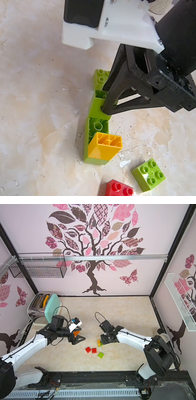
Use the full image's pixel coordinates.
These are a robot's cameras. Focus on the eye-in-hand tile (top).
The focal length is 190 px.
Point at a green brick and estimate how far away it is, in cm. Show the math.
Location: (148, 175)
Endpoints: (137, 182), (159, 168)
Size in the image = √((159 − 137)² + (182 − 168)²) = 26 px
Actual size ≈ 3.7 cm
Distance from the camera = focal length × actual size ÷ size in the image = 190 × 3.7 ÷ 26 = 27.0 cm
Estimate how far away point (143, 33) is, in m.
0.166
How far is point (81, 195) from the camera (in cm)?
24.8
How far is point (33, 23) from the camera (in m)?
0.375
